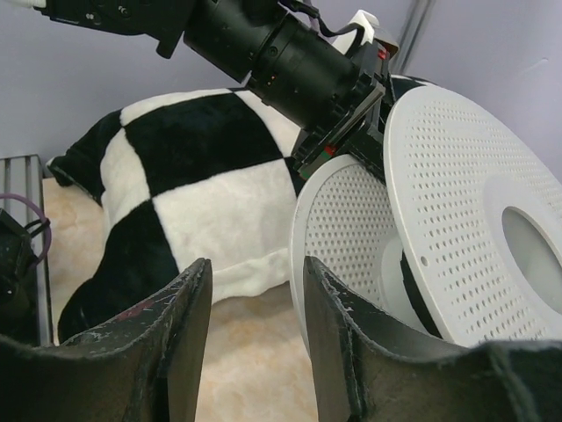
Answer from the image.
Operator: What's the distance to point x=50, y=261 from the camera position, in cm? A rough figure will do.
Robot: 50 centimetres
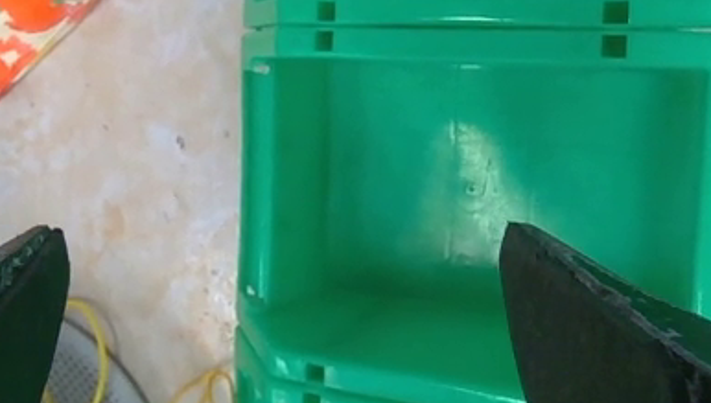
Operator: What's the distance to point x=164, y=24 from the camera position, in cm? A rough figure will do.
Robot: 37 centimetres
